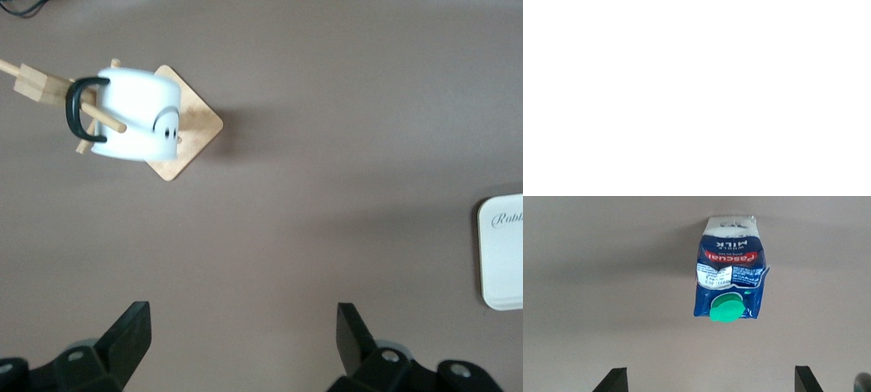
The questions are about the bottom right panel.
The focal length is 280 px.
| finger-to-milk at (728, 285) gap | 11.7 centimetres. |
